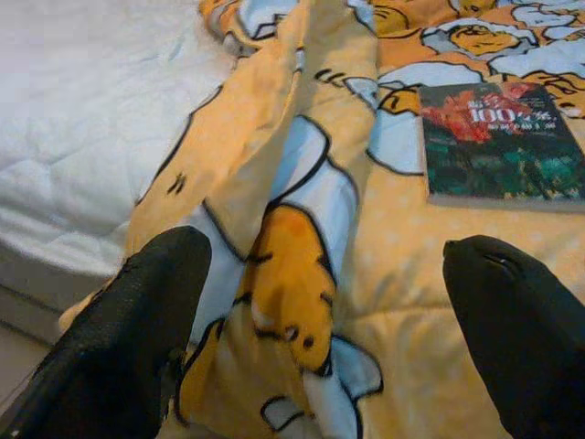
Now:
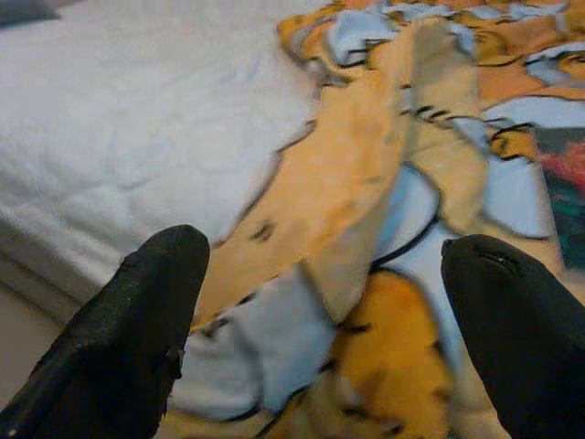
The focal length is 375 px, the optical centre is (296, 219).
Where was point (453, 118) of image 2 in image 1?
[348, 79]
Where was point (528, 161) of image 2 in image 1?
[414, 115]
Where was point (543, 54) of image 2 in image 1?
[439, 28]
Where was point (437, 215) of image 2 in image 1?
[324, 156]
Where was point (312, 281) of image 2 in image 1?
[215, 216]
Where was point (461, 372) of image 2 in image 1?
[347, 284]
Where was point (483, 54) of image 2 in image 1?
[386, 28]
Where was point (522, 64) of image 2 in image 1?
[418, 36]
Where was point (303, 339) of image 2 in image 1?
[213, 271]
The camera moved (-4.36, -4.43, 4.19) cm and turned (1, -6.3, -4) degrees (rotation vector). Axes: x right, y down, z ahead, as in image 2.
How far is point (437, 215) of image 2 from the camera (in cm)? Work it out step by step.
Same point in image 1: (324, 156)
Lens distortion: small
Without the rotation = (324, 156) rotated by (-1, 6.3, 4) degrees = (370, 165)
Disparity in x = 370 − 437 = -67 px
Pixels from centre = 370 − 296 = 74 px
Depth = (focal length × move right − pixels from centre × move ahead) ÷ disparity = (375 × (-4.36) − 74 × 4.19) ÷ (-67) = (-1635 − 310.06) ÷ (-67) = -1945.06 ÷ (-67) = 29.0 cm
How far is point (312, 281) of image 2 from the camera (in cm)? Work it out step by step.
Same point in image 1: (215, 216)
Lens distortion: small
Without the rotation = (215, 216) rotated by (-1, 6.3, 4) degrees = (257, 218)
Disparity in y = 218 − 281 = -63 px
Pixels from centre = 218 − 219 = -1 px
Depth = (focal length × move down − pixels from centre × move ahead) ÷ disparity = (375 × (-4.43) − (-1) × 4.19) ÷ (-63) = (-1661.25 − (-4.19)) ÷ (-63) = -1657.06 ÷ (-63) = 26.3 cm
